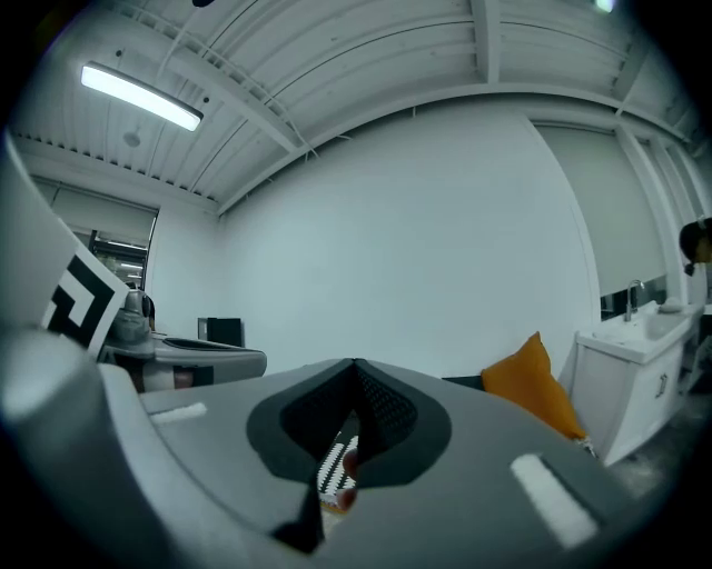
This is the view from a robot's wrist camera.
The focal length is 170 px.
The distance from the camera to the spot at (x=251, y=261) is 179 cm.
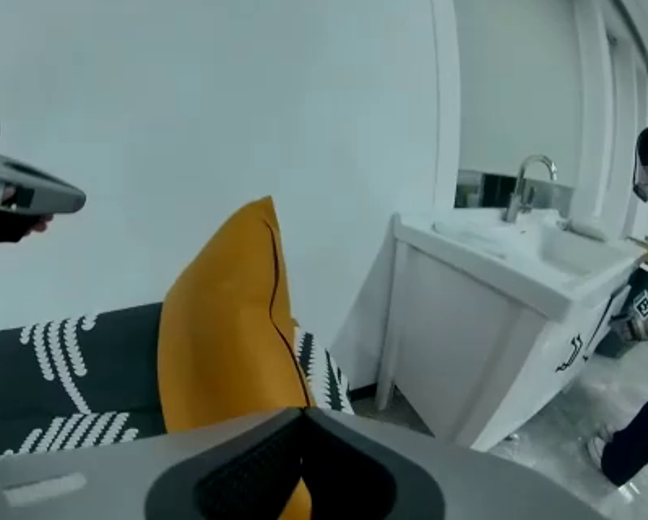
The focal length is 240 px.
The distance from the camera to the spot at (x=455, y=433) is 57 cm.
